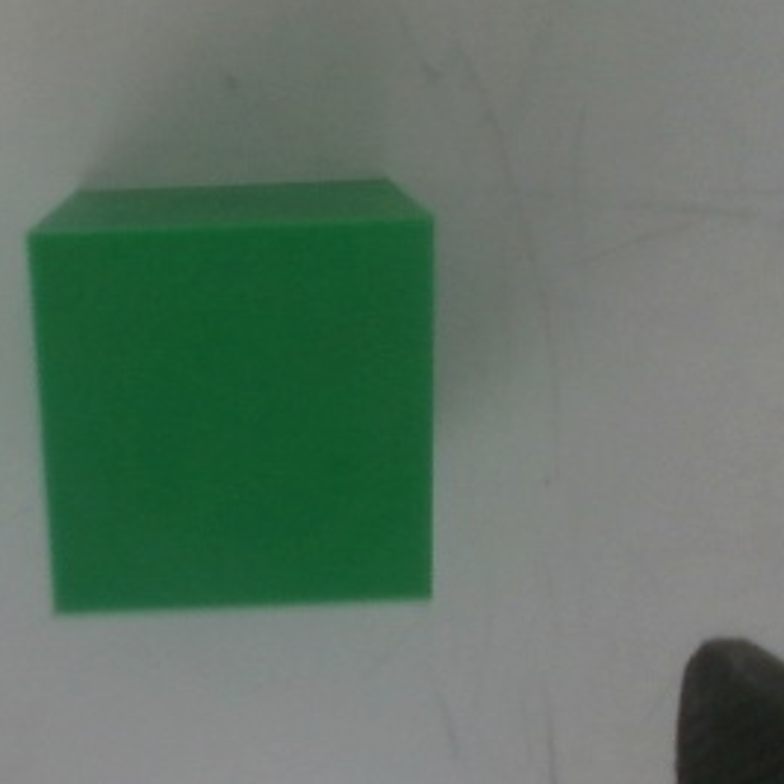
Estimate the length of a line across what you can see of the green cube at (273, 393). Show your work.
Physical size: about 4.7 cm
Edge pixels: (42, 403), (431, 387)
Size in pixels = sqrt((431 - 42)^2 + (403 - 387)^2) = 389 px
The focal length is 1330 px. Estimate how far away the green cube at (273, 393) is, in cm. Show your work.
Distance from the camera = focal length * physical size / size in pixels = 1330 * 4.7 / 389 = 16.1 cm
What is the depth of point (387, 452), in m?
0.16
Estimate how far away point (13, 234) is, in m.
0.20
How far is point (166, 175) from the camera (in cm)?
20.3
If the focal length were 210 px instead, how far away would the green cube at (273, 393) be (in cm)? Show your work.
Distance from the camera = focal length * physical size / size in pixels = 210 * 4.7 / 389 = 2.5 cm
